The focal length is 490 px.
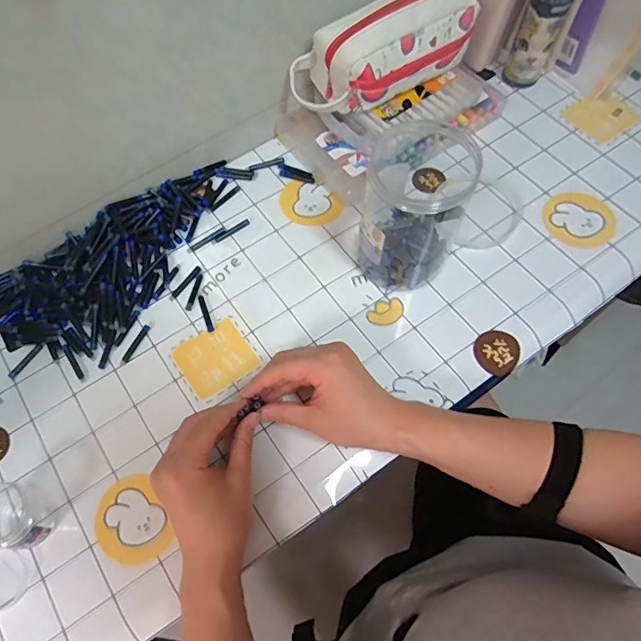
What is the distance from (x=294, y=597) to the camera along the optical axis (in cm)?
105.1

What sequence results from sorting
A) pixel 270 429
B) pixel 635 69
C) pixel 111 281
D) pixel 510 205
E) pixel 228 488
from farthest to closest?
pixel 635 69
pixel 510 205
pixel 111 281
pixel 270 429
pixel 228 488

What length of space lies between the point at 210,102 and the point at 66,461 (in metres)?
0.423

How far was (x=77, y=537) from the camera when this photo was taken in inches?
17.01

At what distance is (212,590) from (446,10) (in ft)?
2.077

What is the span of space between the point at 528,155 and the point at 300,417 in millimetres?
465

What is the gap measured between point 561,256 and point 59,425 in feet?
1.917

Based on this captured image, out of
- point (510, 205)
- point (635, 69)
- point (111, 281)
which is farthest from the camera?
point (635, 69)

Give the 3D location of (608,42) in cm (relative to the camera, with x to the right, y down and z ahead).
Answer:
(36.0, -34.9, 66.5)

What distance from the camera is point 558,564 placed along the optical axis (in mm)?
466

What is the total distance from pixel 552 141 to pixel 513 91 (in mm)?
103

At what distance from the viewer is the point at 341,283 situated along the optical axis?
0.568 m

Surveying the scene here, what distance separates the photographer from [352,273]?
0.574 metres

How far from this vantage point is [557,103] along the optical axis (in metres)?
0.705

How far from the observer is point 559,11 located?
2.038ft

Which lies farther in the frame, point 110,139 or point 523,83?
point 523,83

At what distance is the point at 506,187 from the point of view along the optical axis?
634 millimetres

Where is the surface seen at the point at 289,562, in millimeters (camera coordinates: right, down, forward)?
(-71, 537, 1063)

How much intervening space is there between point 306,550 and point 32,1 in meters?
1.043

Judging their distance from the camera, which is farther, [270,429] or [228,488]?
[270,429]

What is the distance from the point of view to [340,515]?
1.056m

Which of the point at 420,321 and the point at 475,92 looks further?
the point at 475,92

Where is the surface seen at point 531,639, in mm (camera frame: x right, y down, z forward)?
(138, 211, 329)
